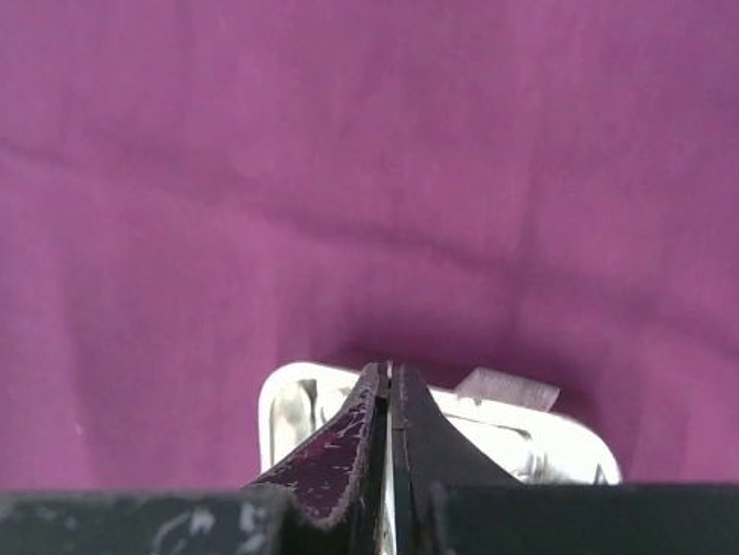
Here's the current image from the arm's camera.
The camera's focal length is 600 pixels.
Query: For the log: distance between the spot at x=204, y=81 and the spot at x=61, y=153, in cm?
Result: About 10.3 centimetres
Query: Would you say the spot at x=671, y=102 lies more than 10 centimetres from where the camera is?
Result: Yes
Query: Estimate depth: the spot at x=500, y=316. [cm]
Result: About 26.5 centimetres
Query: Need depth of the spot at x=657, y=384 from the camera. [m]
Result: About 0.247 metres
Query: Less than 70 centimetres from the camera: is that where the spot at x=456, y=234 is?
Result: Yes
